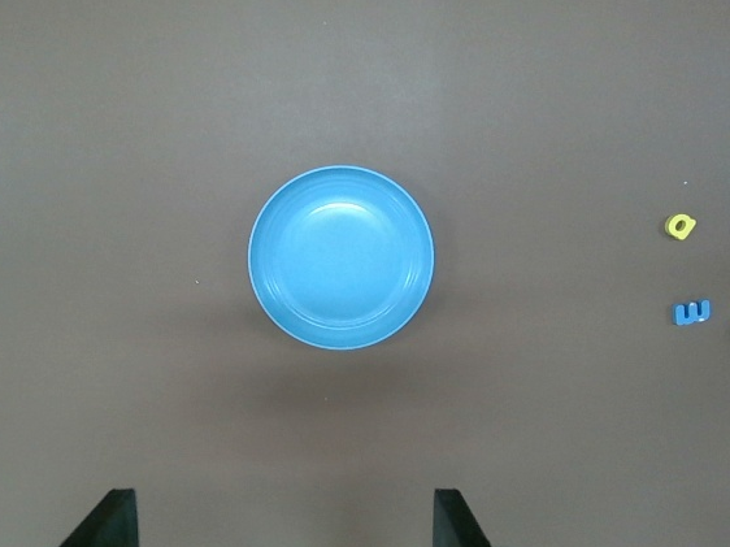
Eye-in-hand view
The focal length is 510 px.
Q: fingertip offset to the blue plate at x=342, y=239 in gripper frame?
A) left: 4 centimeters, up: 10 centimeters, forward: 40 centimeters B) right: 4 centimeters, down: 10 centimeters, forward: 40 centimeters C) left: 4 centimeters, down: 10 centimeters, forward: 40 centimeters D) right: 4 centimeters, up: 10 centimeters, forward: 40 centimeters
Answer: D
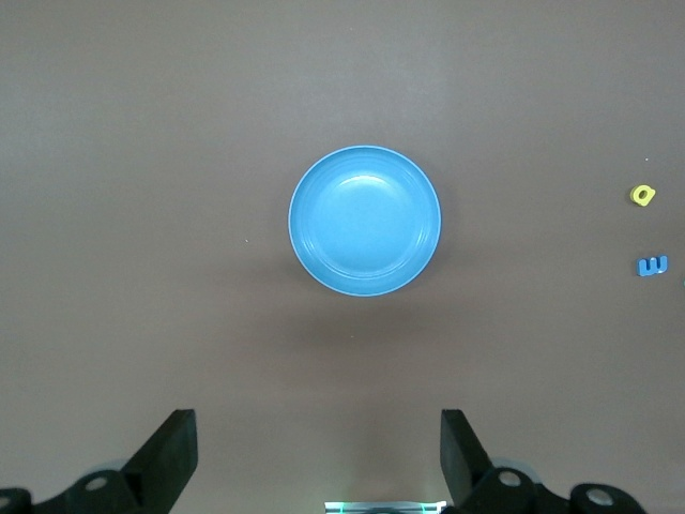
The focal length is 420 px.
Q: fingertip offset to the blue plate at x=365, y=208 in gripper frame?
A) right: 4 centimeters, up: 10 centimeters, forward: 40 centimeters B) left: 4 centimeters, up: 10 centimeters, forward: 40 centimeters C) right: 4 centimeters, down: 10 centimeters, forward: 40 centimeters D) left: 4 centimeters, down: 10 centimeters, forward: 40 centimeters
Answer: A
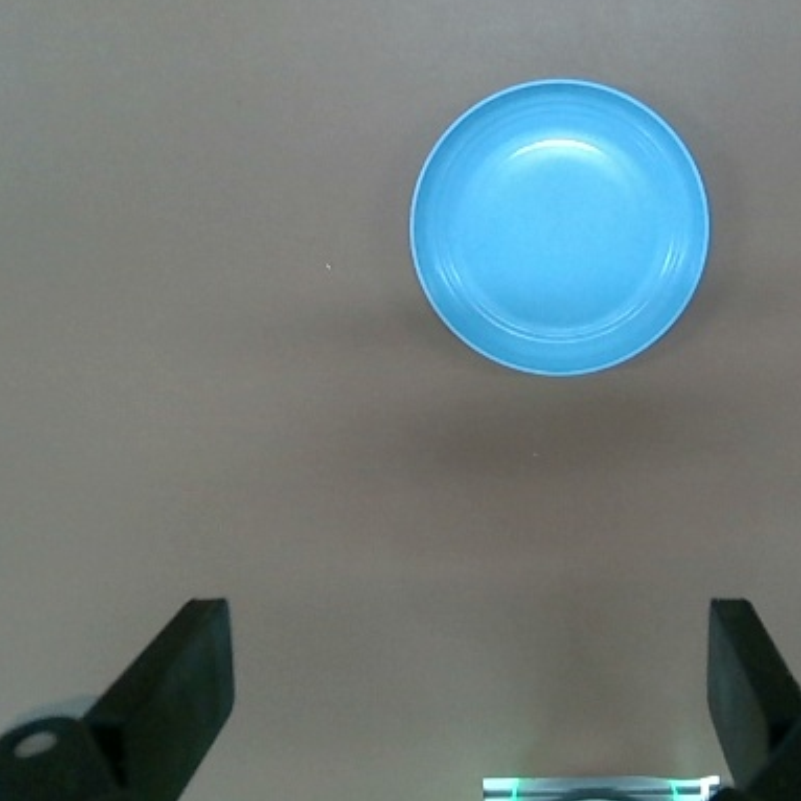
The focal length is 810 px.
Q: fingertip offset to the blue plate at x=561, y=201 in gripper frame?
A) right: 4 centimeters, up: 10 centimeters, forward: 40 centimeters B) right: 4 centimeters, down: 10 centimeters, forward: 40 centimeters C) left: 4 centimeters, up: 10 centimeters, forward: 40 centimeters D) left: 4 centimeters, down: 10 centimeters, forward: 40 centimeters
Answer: A
